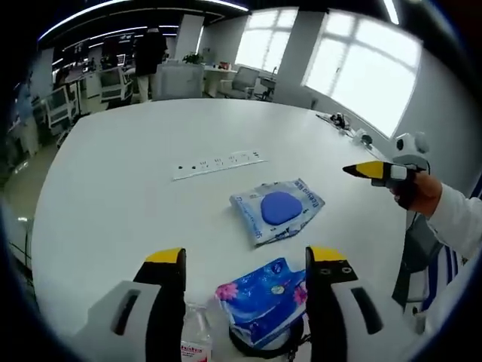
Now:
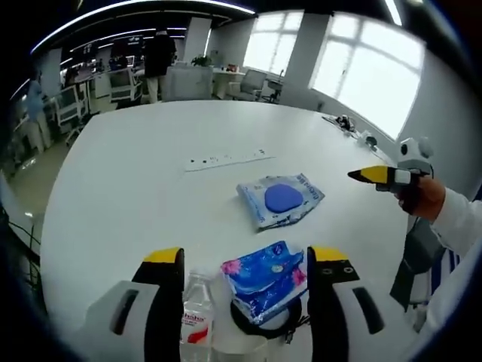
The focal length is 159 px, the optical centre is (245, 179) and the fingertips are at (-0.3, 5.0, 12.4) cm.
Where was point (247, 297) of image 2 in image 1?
[246, 324]
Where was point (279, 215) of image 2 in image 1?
[278, 227]
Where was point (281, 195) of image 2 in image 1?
[279, 204]
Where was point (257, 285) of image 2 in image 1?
[256, 310]
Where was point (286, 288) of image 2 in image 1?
[288, 310]
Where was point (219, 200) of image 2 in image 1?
[212, 211]
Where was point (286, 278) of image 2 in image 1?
[287, 299]
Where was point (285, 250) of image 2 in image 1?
[285, 267]
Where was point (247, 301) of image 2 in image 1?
[246, 327]
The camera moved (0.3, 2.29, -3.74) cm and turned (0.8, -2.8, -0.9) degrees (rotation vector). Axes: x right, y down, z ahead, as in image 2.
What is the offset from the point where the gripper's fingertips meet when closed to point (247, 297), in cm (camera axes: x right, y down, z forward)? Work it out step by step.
Match in image 1: (246, 324)
Lens distortion: too large to triangulate
Estimated depth ≈ 17.0 cm
Right of the camera ≈ 0.2 cm
Down from the camera ≈ 15.7 cm
Offset = (right, down, depth) − fingertips = (0.2, 15.7, 17.0) − (-0.3, 5.0, 12.4) = (0.5, 10.7, 4.6) cm
Between the fingers? no
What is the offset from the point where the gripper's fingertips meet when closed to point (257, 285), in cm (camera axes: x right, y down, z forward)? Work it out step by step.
Match in image 1: (256, 310)
Lens distortion: too large to triangulate
Estimated depth ≈ 19.0 cm
Right of the camera ≈ 1.6 cm
Down from the camera ≈ 15.0 cm
Offset = (right, down, depth) − fingertips = (1.6, 15.0, 19.0) − (-0.3, 5.0, 12.4) = (1.9, 10.0, 6.6) cm
Between the fingers? no
